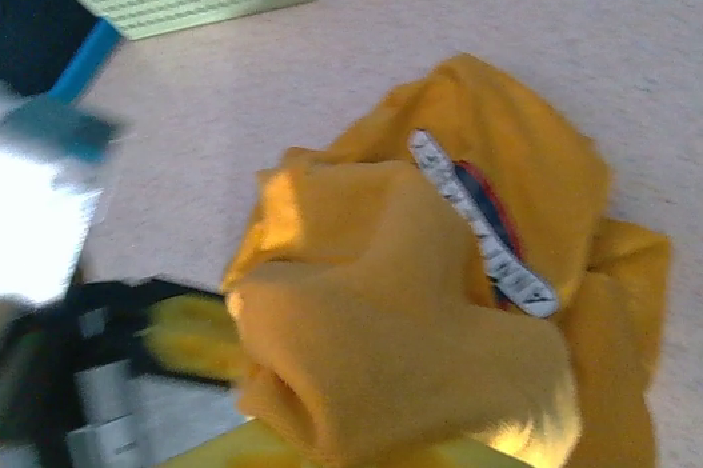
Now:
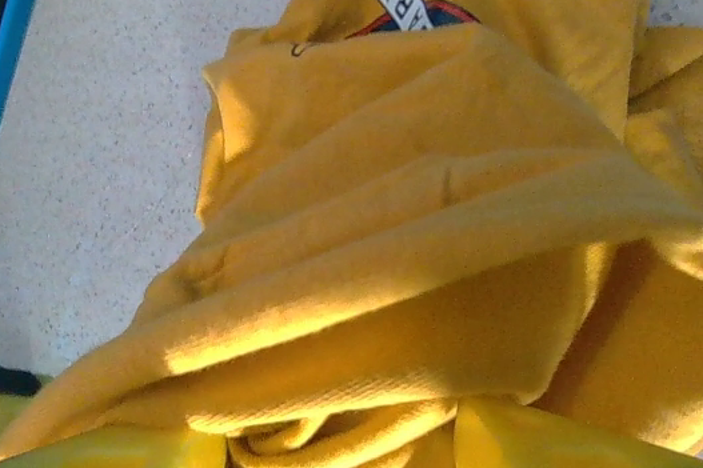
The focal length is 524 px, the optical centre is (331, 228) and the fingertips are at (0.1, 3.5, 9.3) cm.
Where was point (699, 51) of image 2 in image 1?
[643, 244]
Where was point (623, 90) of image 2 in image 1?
[585, 259]
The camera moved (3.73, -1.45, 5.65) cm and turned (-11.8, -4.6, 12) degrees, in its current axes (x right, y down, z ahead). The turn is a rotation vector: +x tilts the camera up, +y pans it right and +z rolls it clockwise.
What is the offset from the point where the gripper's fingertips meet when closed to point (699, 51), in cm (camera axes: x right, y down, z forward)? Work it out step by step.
Match in image 1: (643, 244)
Lens distortion: small
Without the rotation = (643, 244) rotated by (11.8, 4.6, -12) degrees = (697, 58)
Disparity in y = 58 − 51 = 7 px, too small to triangulate
Depth ≈ 21.7 cm
Right of the camera ≈ 15.5 cm
Down from the camera ≈ -7.4 cm
From the fingertips = (right, down, depth) − fingertips = (15.5, -7.4, 21.7) − (0.1, 3.5, 9.3) = (15.4, -10.9, 12.4) cm
Between the fingers? no
